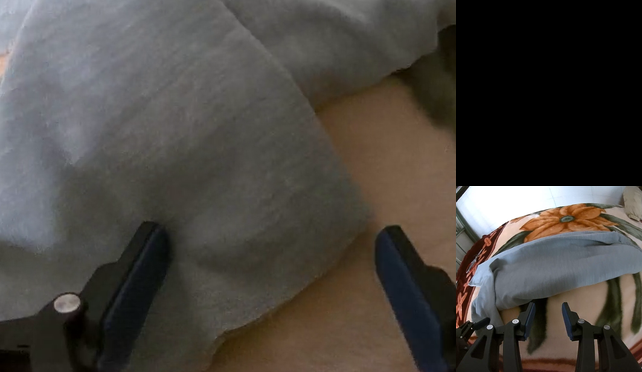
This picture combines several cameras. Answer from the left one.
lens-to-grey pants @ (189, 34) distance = 0.121m
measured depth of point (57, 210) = 0.113m
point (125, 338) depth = 0.082m
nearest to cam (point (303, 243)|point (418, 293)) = point (418, 293)
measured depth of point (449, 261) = 0.122m
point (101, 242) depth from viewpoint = 0.114m
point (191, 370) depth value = 0.106m
